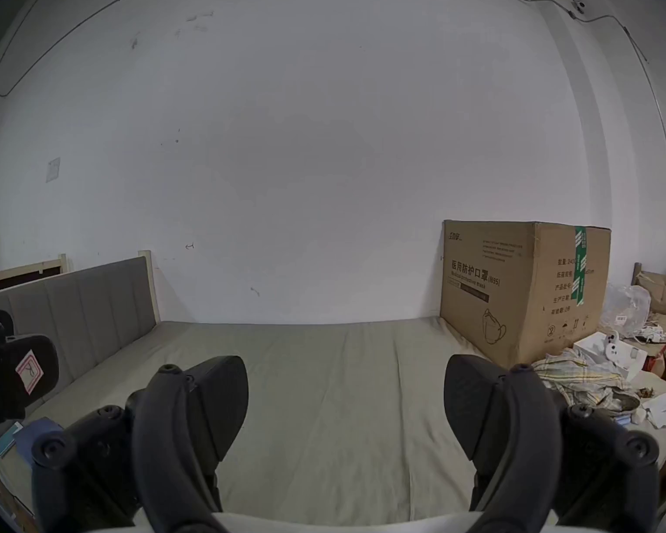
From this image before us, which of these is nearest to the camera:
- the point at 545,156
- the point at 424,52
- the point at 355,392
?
the point at 355,392

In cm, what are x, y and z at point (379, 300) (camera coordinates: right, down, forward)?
(22.5, 16.5, 118.8)

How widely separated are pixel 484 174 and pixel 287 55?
1.211 meters

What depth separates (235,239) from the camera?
43.52 inches

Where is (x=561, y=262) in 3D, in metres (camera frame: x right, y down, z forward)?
(0.716, -0.001, 0.556)

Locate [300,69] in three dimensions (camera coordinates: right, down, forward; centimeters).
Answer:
(-17.7, -97.3, 96.4)

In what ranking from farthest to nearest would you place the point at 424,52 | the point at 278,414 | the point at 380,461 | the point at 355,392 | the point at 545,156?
the point at 545,156 > the point at 424,52 > the point at 355,392 > the point at 278,414 > the point at 380,461

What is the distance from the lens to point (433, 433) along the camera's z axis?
461mm

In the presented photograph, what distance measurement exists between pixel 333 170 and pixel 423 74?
2.407ft

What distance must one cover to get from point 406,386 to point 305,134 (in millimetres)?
1095

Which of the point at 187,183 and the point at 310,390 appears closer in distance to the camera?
the point at 310,390

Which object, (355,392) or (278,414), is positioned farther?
(355,392)

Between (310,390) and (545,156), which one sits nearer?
(310,390)

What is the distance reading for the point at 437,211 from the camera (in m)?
1.127

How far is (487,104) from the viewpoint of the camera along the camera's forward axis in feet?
3.281

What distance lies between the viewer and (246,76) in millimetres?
957

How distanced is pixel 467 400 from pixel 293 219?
1082 mm

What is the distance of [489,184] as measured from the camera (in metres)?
1.102

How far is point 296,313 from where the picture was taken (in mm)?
1177

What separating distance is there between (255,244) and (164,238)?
1.665 feet

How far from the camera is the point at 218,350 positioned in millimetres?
882

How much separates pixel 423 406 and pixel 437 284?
751 millimetres

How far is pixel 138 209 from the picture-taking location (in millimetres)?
1047
